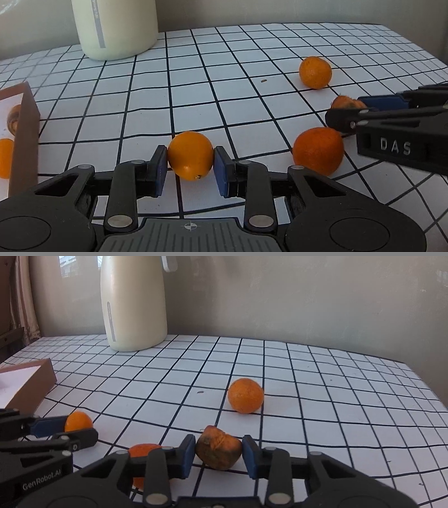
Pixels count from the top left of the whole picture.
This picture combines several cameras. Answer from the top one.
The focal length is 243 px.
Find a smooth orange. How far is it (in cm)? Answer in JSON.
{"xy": [190, 155], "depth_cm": 14.2}
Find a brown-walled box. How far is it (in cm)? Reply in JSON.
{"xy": [24, 139], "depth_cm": 16.9}
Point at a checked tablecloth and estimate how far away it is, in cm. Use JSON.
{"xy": [223, 77], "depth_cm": 29.4}
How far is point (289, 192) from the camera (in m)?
0.09
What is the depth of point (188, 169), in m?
0.14
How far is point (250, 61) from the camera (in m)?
0.33
